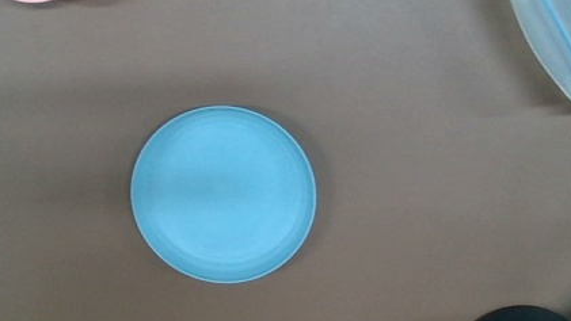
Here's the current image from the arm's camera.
Input: With the gripper opened to 30cm, will the blue plate fit between the fingers?
Output: Yes.
